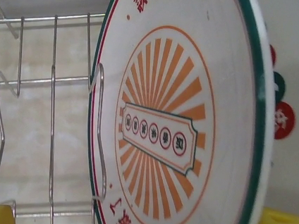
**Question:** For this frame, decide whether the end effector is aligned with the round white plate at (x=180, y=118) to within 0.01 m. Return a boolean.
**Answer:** false

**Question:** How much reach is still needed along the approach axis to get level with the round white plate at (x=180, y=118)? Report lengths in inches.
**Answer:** 1.8

